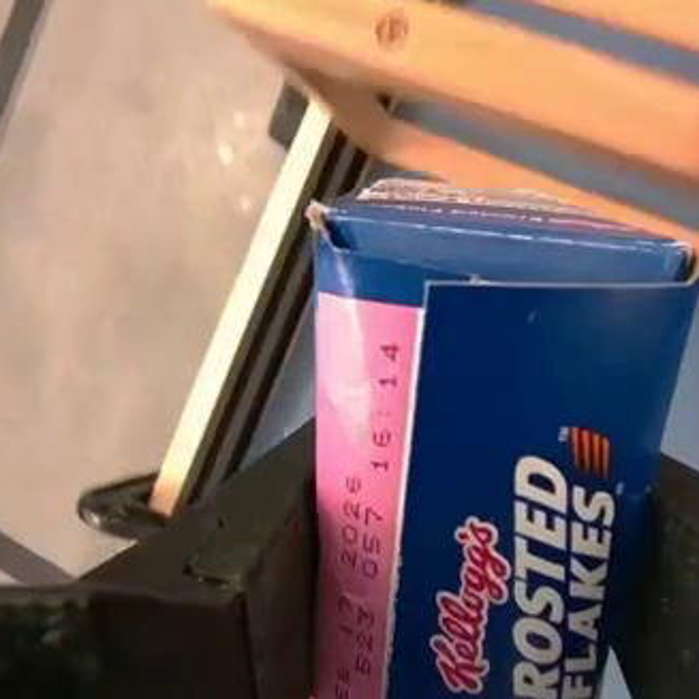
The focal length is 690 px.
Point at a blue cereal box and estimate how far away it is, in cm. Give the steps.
Pixel: (503, 304)
Edges: (319, 440), (659, 440)
Size in pixels = 659 - 319 = 340 px
Real size ≈ 3.6 cm
Depth = focal length · real size / size in pixels = 690 · 3.6 / 340 = 7.3 cm
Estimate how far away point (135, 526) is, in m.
0.351
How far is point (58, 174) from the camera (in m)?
1.337
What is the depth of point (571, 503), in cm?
7.2
